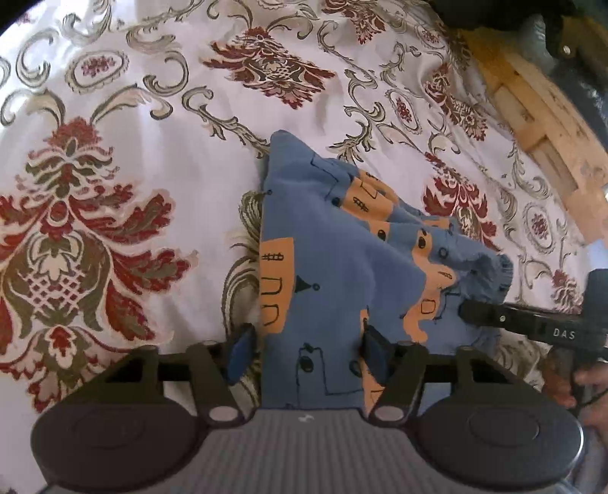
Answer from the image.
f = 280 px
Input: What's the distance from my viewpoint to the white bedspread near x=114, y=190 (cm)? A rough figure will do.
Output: around 14 cm
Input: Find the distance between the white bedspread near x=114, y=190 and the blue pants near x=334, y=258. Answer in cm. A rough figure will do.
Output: around 14 cm
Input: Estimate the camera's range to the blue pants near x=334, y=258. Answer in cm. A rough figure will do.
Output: around 16 cm
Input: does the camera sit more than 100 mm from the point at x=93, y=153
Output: yes
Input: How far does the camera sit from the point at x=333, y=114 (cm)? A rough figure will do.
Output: around 27 cm
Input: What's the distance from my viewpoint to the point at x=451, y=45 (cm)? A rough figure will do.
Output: around 48 cm
